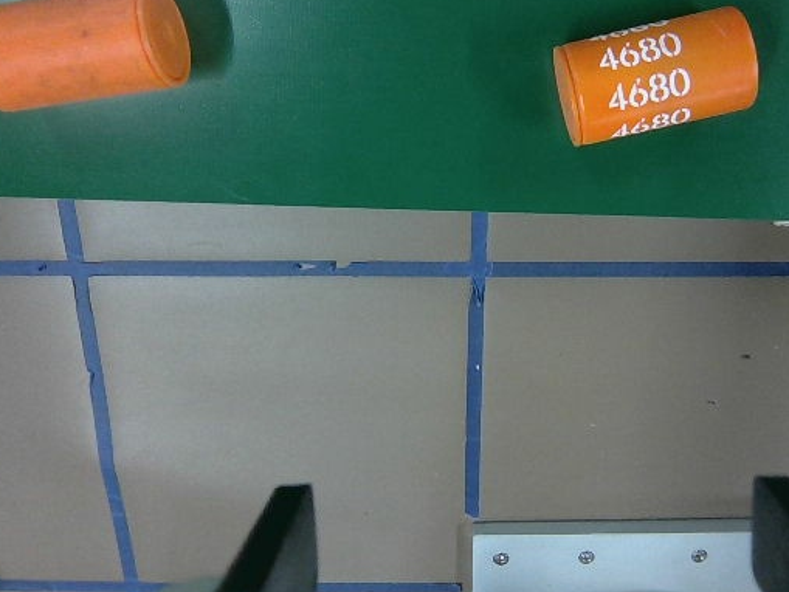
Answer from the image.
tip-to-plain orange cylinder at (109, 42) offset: left by 16 cm, then up by 12 cm, then forward by 15 cm
